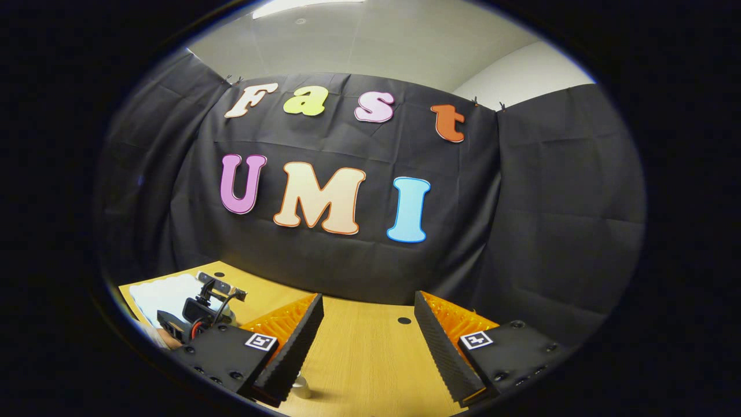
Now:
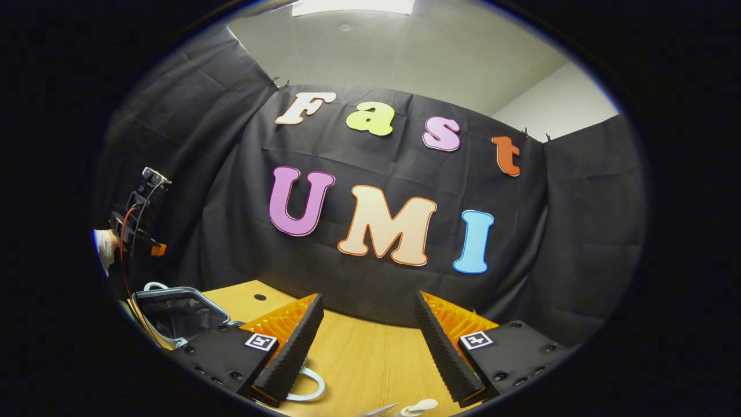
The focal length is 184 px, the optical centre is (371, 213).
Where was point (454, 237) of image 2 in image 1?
[386, 204]
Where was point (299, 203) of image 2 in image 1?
[241, 184]
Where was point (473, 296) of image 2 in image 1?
[415, 267]
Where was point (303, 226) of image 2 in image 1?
[245, 204]
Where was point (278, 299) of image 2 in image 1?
[236, 275]
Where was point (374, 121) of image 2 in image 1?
[308, 103]
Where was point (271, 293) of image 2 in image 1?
[230, 270]
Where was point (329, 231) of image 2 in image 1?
[267, 206]
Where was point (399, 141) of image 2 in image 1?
[331, 118]
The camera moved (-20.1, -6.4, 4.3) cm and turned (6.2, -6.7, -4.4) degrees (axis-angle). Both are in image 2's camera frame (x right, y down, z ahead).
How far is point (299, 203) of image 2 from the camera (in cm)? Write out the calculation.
In image 1: (241, 184)
Lens distortion: too large to triangulate
Depth: about 72.7 cm
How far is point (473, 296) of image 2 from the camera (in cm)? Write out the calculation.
In image 1: (415, 267)
Lens distortion: too large to triangulate
Depth: about 66.2 cm
